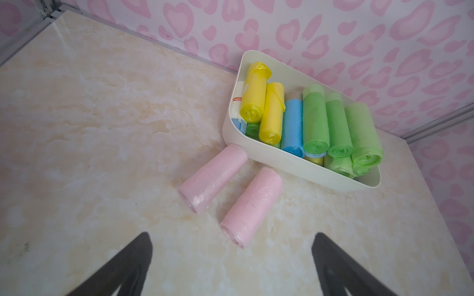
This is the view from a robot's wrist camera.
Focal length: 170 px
For alignment with the storage box at <295, 164>, the direction of travel is right.
The forward offset of the storage box at <295, 164> from the gripper's fingertips along the approach axis is 0.210 meters.
